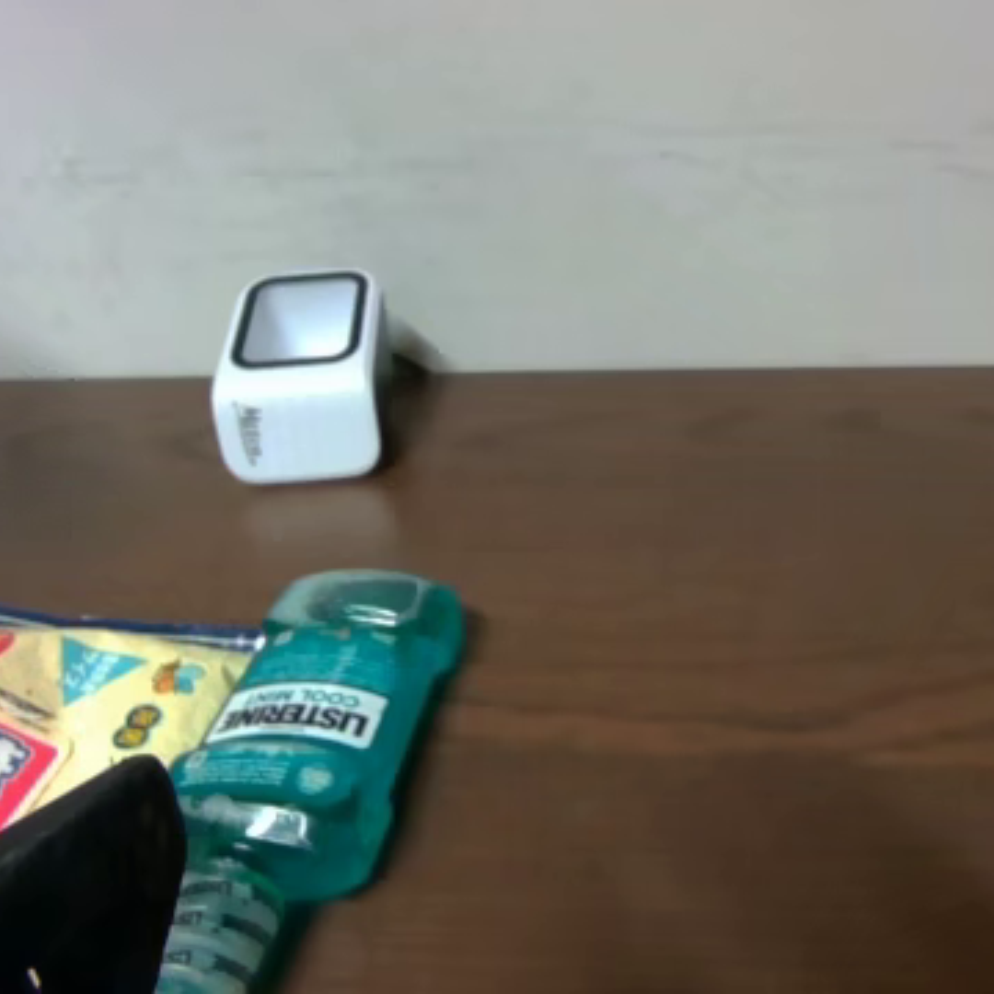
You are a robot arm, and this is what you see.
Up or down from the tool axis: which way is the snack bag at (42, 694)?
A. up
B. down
B
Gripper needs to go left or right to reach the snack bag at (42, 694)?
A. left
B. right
A
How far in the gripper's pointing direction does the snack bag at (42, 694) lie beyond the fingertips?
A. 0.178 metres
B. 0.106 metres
A
